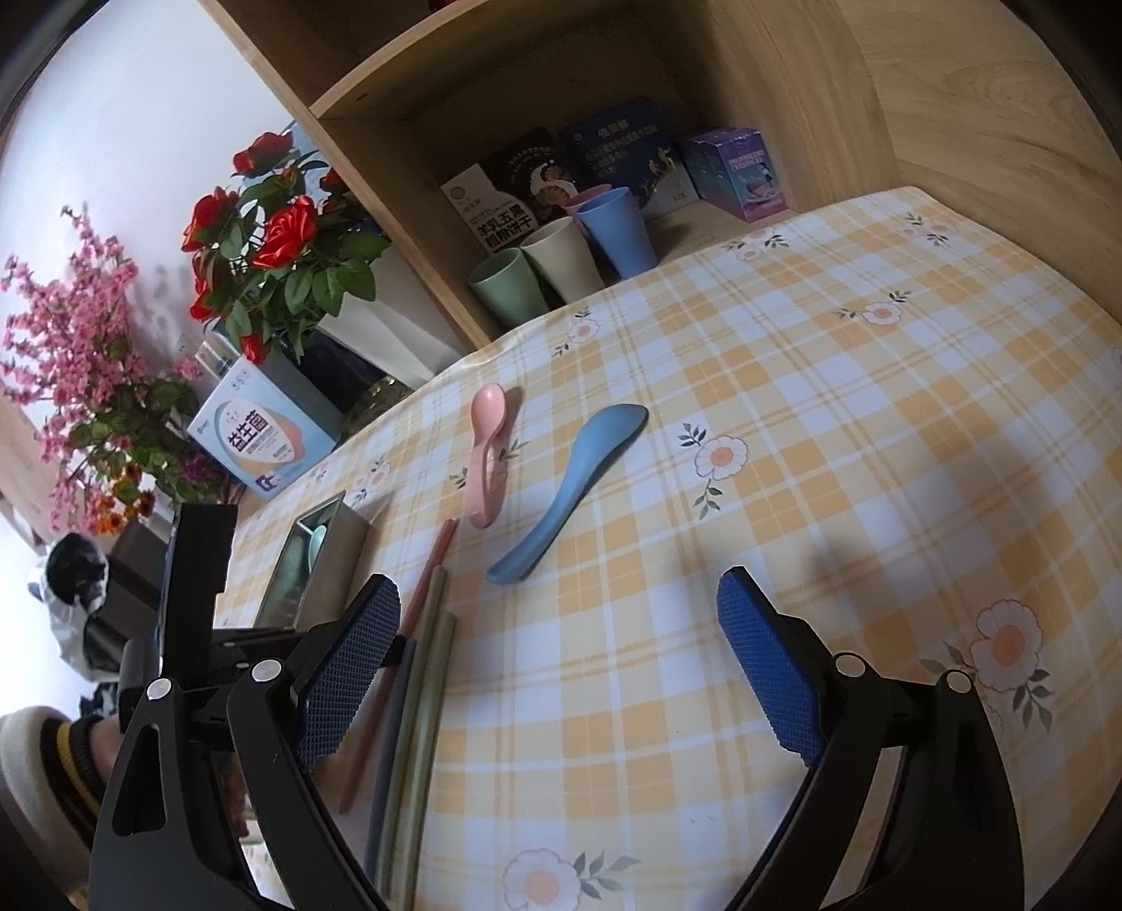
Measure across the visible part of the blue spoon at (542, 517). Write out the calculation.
Real span ~ 13.9 cm
Edges: (492, 582), (630, 404)
Span in pixels = sqrt((630 - 492)**2 + (582 - 404)**2) = 225 px
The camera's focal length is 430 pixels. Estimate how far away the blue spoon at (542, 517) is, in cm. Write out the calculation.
Depth = focal length * real span / span in pixels = 430 * 13.9 / 225 = 26.6 cm
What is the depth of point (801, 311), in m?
0.26
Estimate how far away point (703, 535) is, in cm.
20.0
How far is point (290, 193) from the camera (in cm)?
37.6
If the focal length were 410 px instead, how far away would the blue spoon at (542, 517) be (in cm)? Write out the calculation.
Depth = focal length * real span / span in pixels = 410 * 13.9 / 225 = 25.3 cm
